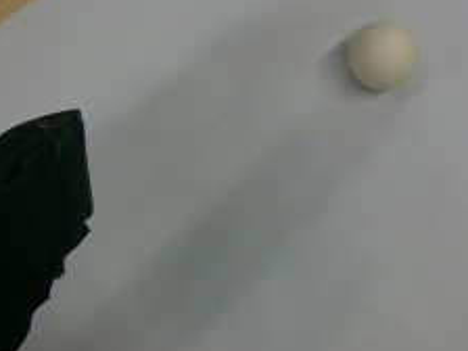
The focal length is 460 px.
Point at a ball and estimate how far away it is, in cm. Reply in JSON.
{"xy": [383, 55], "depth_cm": 24.8}
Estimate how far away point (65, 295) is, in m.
0.235
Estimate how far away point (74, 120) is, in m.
0.081
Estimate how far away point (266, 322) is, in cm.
23.2
